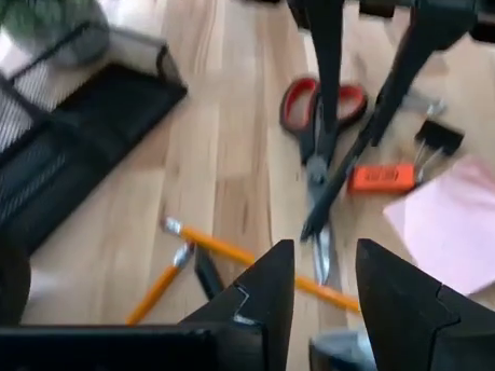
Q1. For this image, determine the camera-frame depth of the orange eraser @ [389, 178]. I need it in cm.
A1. about 25.5 cm

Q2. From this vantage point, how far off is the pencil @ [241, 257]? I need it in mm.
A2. about 241 mm

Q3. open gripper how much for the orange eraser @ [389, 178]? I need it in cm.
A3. about 2.1 cm

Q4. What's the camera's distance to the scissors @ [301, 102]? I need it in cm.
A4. about 32.0 cm

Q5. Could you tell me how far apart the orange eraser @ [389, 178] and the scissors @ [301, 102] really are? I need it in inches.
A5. about 4.6 in

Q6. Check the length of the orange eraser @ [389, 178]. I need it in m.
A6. about 0.046 m

